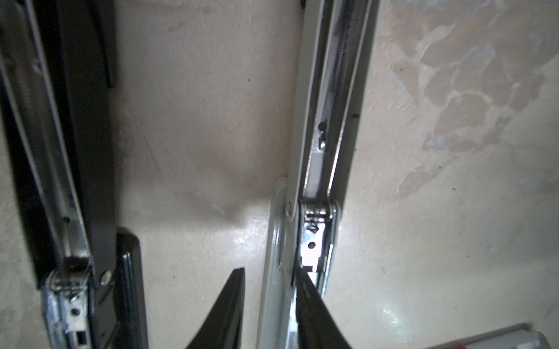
Point (457, 40): more than 50 millimetres from the lens or not?
yes
Point (109, 194): more than 200 millimetres from the lens or not?
no
Point (347, 257): more than 300 millimetres from the lens or not?
no
Point (159, 256): more than 170 millimetres from the lens or not?
no
Point (158, 44): more than 70 millimetres from the lens or not?
yes
Point (81, 215): more than 50 millimetres from the lens or not?
yes
